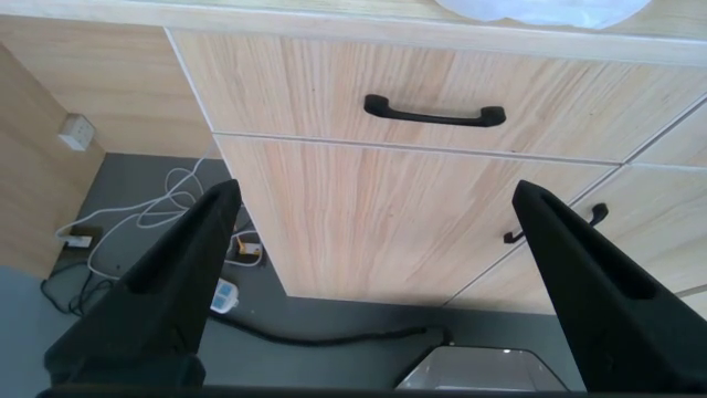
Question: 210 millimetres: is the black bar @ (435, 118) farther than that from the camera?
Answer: yes

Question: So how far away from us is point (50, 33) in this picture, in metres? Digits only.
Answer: 0.790

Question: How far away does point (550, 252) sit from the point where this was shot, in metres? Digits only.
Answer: 0.108

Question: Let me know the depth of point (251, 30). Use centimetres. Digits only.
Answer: 27.0

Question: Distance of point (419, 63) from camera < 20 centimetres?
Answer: no

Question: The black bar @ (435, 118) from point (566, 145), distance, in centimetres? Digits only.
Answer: 15.0

